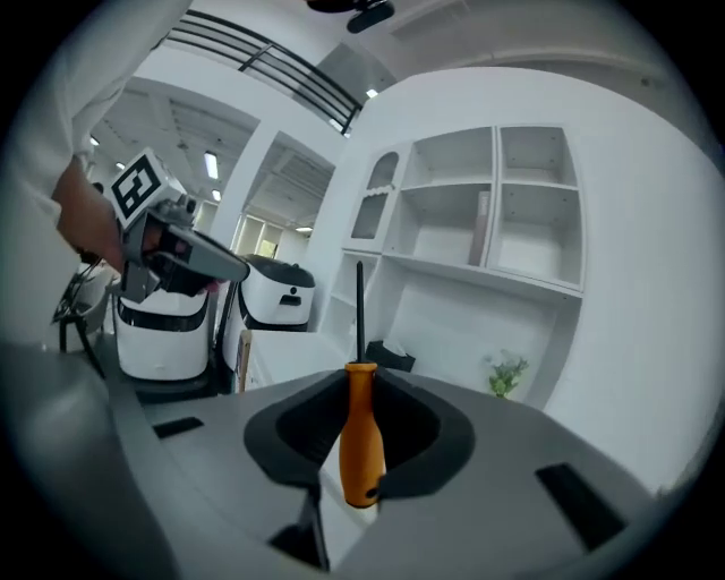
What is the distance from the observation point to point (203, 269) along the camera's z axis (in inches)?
5.45

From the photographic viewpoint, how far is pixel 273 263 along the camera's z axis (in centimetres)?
108.3

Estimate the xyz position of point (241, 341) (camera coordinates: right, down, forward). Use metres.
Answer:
(-0.602, 0.273, 0.737)

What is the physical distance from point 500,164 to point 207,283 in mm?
832

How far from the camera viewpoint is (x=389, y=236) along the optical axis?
0.72m

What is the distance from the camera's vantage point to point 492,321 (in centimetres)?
57.7

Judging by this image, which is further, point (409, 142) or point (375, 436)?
point (409, 142)

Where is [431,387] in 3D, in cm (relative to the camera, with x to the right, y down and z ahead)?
(3.5, 5.1, 7.7)

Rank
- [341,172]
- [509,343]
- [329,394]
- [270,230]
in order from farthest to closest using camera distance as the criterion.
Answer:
1. [270,230]
2. [341,172]
3. [509,343]
4. [329,394]

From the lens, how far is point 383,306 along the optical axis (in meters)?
0.81

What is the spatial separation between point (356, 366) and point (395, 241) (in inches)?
28.70

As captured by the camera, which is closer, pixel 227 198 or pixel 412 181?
pixel 412 181

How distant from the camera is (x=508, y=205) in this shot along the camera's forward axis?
49.1 cm

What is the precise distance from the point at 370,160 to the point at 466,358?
1.16 m

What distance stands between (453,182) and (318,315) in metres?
1.27

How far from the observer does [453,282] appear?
717 millimetres

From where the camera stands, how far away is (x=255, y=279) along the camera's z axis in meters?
1.00

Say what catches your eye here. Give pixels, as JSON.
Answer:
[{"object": "screwdriver", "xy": [359, 449]}]
